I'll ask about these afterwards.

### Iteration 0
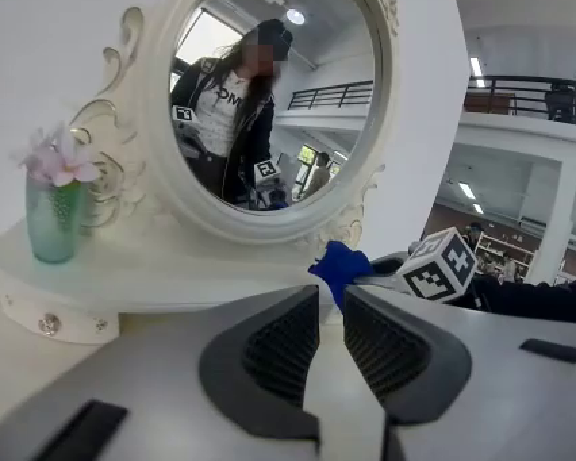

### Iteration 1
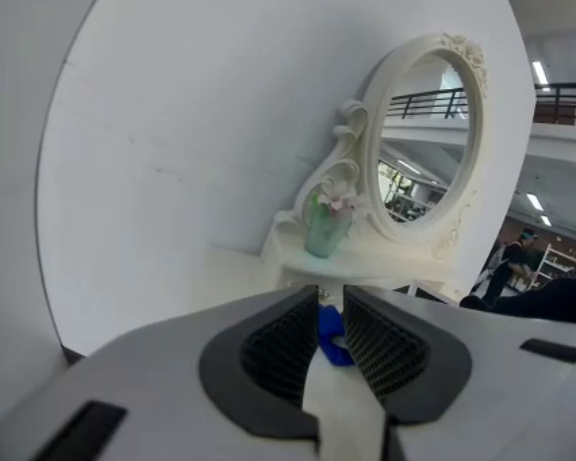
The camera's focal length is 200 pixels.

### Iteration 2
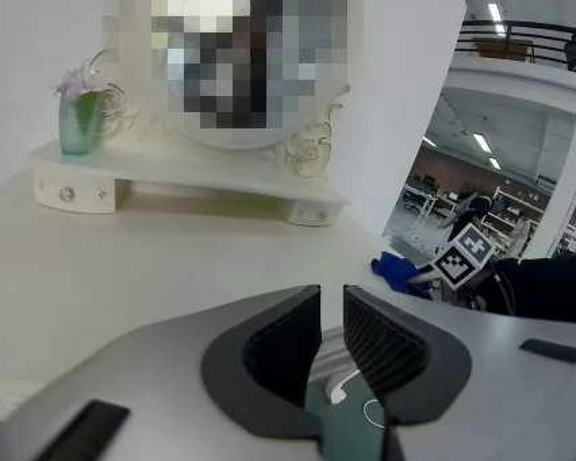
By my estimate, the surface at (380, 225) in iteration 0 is 60 centimetres from the camera.
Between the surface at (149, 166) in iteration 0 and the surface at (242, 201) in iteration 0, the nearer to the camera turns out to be the surface at (149, 166) in iteration 0.
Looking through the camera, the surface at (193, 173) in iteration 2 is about 42 centimetres away.
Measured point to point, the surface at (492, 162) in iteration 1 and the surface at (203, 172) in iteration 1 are 105 centimetres apart.
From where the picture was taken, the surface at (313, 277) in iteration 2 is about 40 centimetres away.
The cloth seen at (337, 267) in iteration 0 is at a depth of 37 centimetres.
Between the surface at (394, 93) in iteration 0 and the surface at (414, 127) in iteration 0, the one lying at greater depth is the surface at (414, 127) in iteration 0.
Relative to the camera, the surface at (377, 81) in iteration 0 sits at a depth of 40 centimetres.
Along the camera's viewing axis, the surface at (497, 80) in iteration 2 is 116 centimetres out.
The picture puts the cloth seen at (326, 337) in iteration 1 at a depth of 31 centimetres.
